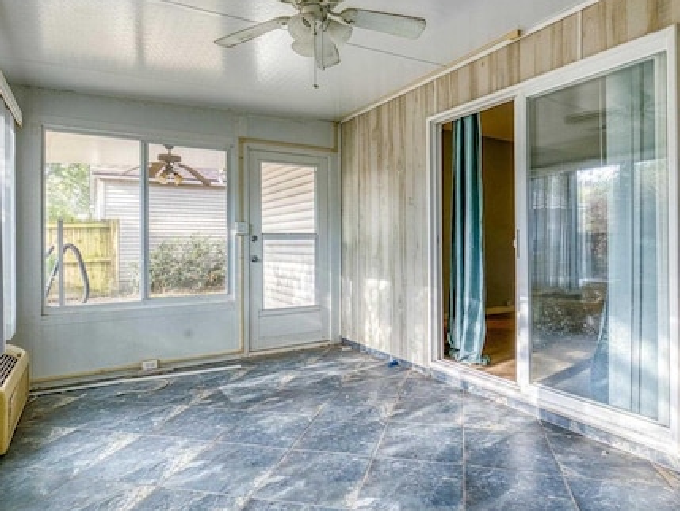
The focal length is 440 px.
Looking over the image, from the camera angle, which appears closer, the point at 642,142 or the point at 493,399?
the point at 642,142

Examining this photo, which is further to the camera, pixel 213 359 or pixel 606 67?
pixel 213 359

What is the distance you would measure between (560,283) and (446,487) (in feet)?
4.35

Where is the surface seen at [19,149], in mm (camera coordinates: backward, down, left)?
(-3560, -830, 2471)

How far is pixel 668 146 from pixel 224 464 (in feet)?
8.74

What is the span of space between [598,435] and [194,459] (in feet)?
7.08

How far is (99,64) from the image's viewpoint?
3.19 meters

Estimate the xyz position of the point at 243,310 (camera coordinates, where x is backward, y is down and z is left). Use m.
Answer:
(-4.38, 0.52, 0.92)

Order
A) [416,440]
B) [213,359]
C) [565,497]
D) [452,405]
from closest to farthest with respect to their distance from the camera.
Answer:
[565,497] < [416,440] < [452,405] < [213,359]

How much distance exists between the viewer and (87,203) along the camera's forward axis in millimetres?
3774

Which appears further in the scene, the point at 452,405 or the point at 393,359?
the point at 393,359

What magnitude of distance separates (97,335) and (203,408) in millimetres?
1377

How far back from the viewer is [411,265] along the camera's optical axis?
3752 millimetres

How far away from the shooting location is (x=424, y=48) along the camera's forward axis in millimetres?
2916

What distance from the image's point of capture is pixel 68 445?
8.59 feet

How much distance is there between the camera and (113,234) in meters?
3.88

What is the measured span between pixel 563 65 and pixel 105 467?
326cm

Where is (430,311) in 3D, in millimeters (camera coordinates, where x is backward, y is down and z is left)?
(-3569, 448, -743)

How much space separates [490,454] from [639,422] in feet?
2.50

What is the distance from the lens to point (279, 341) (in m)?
4.57

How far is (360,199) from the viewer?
14.6 feet

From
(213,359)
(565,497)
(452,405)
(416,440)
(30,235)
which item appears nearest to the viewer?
(565,497)

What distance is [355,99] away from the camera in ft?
13.2
